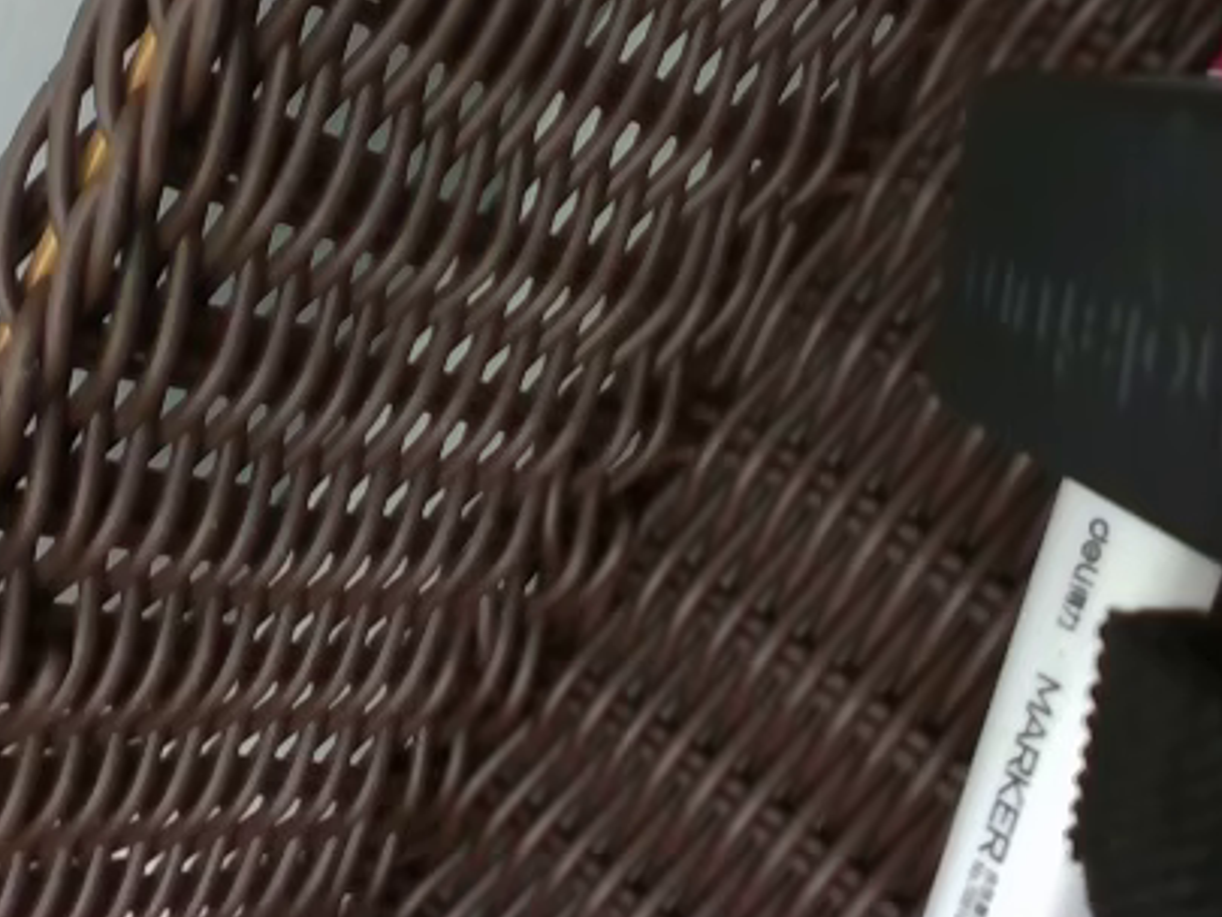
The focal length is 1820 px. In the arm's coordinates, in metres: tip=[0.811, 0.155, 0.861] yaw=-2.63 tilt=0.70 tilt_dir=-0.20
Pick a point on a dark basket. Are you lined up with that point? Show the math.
Dark basket: at (429, 514)
Spot straight below the gripper: (986, 516)
Gap right in the picture ~ -0.065 m
Gap up in the picture ~ -0.001 m
Picture right, in the arm's axes = (cos(yaw), sin(yaw)) = (cos(-2.63), sin(-2.63)) = (-0.872, -0.490)
Picture up, in the arm's axes = (-sin(yaw), cos(yaw)) = (0.490, -0.872)
Move = gap right * picture right + gap up * picture up = -0.065 * (-0.872, -0.490) + (-0.001) * (0.490, -0.872) = (0.056, 0.033) m
Target = tip + move = (0.811, 0.155) + (0.056, 0.033) = (0.867, 0.188) m
Length of the move = sqrt(0.056**2 + 0.033**2) = 0.065 m
Lined up (within 0.02 m)? 0.065 >= 0.02, so no
